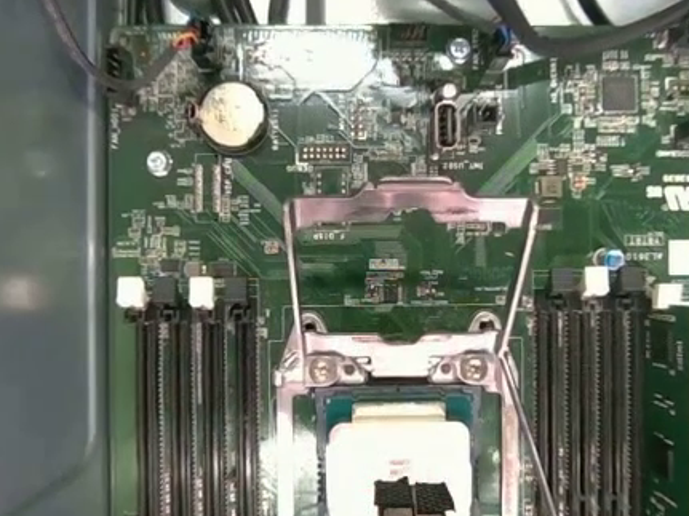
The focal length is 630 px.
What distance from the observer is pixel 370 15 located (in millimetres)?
219

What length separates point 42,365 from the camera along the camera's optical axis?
0.169m

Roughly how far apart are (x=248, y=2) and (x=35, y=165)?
0.310 feet

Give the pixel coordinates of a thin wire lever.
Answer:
(536, 454)

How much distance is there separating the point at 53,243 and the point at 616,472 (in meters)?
0.183

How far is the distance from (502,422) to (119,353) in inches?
4.87

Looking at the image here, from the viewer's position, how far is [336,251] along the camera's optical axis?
204mm

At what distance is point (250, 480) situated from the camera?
201 mm

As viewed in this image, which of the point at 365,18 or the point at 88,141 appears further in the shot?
the point at 365,18

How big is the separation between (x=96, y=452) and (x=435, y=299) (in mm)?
116

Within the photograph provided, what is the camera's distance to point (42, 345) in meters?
0.169

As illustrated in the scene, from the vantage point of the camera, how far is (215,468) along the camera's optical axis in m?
0.202

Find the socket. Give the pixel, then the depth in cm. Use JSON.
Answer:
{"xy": [392, 368], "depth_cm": 19.6}

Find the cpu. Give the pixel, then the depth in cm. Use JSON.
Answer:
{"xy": [402, 452], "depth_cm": 19.3}

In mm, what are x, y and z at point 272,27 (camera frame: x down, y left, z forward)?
(-74, 23, 206)

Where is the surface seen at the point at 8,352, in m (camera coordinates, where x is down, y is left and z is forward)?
(0.022, 0.080, 0.153)

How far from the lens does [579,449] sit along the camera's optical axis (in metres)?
0.198

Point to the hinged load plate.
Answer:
(408, 203)

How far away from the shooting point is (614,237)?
202 millimetres
